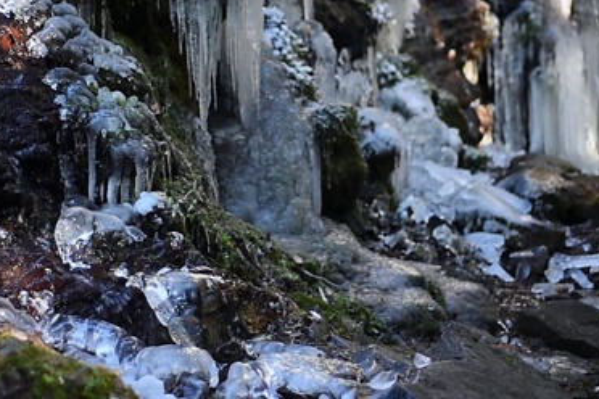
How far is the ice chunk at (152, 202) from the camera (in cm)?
543.4
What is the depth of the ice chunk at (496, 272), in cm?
977.0
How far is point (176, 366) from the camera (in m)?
4.06
